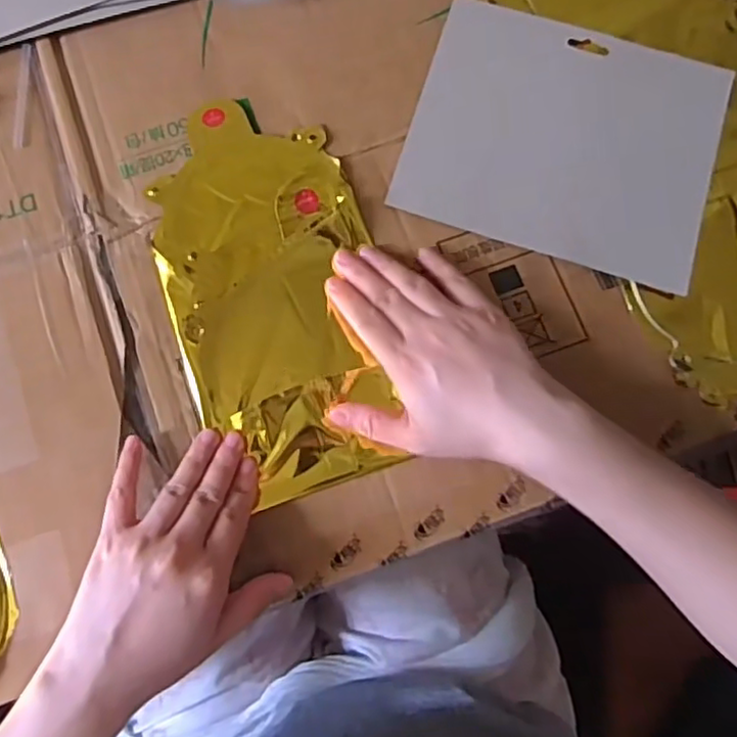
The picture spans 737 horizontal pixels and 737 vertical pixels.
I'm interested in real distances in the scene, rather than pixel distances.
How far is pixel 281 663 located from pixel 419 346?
11.27 inches

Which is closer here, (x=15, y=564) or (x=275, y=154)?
(x=15, y=564)

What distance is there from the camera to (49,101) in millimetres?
414

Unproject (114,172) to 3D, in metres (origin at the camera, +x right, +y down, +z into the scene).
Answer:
(-0.170, -0.131, 0.410)

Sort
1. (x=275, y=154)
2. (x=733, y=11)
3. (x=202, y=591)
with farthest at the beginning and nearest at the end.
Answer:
(x=733, y=11) → (x=275, y=154) → (x=202, y=591)

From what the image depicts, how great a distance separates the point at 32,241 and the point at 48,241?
0.01m

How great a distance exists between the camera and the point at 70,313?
392 mm

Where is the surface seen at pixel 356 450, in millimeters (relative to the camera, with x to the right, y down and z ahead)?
(-10, 47, 406)

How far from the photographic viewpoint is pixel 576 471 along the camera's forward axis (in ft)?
1.21

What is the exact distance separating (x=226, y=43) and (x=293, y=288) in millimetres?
187

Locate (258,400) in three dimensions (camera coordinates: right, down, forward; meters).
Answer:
(-0.070, 0.018, 0.402)

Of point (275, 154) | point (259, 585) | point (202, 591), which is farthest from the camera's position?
point (275, 154)

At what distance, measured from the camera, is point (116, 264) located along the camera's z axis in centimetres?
40.2

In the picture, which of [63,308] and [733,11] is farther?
[733,11]

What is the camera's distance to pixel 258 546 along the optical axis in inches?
15.52

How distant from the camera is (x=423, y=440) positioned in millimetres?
382

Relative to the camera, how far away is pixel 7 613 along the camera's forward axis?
36.8 cm

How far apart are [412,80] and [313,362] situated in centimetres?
20.7

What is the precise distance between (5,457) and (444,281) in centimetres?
28.5

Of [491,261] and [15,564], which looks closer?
[15,564]

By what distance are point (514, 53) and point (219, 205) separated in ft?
0.76

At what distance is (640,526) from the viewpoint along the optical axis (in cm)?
37.0

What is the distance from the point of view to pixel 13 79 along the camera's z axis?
0.41 metres
